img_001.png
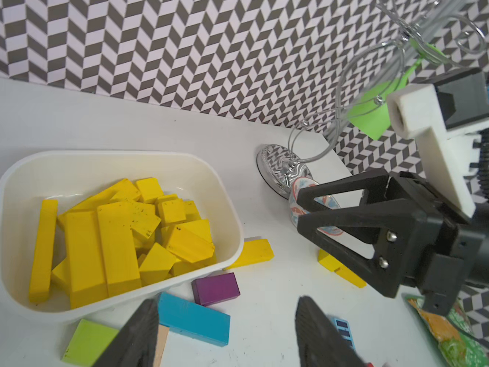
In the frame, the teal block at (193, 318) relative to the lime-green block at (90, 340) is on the right.
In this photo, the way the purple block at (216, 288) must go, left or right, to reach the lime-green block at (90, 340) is left.
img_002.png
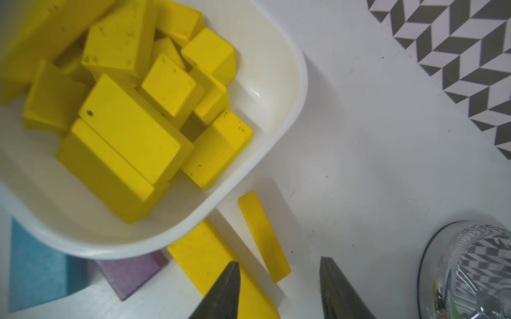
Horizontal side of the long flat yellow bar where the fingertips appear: right
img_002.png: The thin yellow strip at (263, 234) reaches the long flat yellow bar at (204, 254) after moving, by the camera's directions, 4.4 cm left, 1.2 cm down and 0.5 cm back.
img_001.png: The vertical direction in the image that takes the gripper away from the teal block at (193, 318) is up.
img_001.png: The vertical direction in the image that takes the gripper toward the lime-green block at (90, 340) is down.
